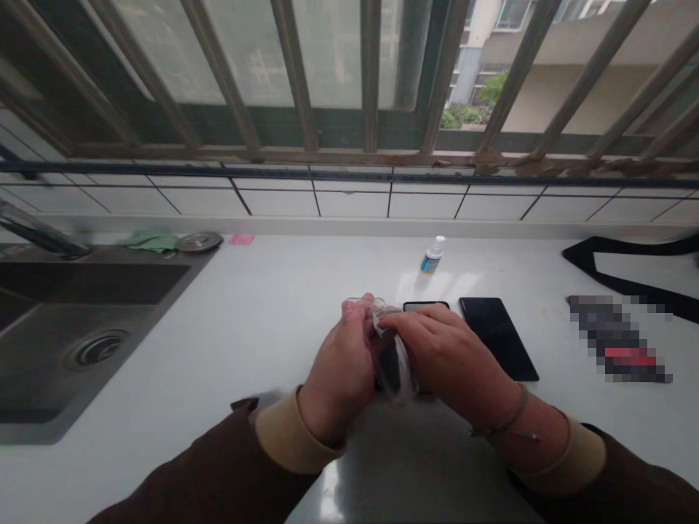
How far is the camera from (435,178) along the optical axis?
0.418m

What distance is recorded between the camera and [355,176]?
433 mm

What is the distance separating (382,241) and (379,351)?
0.289 metres

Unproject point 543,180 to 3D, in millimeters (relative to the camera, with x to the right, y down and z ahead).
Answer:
(363, -204, 398)

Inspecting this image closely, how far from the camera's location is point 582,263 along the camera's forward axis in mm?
443

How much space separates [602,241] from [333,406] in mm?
675

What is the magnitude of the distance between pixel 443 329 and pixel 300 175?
0.414 m

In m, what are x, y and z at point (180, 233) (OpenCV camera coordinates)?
(-0.366, -0.083, 0.563)

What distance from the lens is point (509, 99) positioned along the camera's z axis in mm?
320

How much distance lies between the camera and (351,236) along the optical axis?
0.505 meters

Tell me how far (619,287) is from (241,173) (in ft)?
2.452

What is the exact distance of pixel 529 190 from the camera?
16.63 inches

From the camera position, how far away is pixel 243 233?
555 mm

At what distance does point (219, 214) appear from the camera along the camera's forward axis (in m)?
0.550

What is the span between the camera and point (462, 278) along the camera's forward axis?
0.439 metres

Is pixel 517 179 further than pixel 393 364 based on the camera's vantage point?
Yes

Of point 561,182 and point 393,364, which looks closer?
point 393,364

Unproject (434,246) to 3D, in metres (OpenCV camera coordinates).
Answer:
(0.146, -0.036, 0.385)

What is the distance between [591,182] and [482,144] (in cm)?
23.7

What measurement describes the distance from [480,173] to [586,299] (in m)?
0.347
